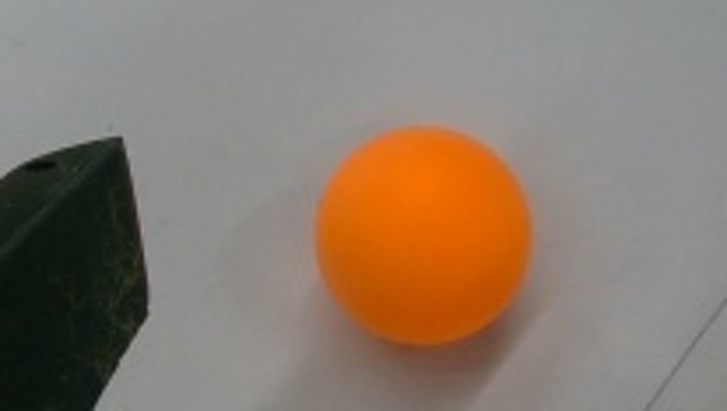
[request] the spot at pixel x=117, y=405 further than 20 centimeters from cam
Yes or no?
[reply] no
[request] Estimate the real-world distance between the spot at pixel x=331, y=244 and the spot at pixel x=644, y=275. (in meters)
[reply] 0.072
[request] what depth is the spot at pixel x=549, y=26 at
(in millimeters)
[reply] 191
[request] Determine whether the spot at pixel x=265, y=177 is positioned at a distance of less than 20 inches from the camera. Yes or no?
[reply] yes
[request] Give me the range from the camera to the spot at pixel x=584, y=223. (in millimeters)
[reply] 165
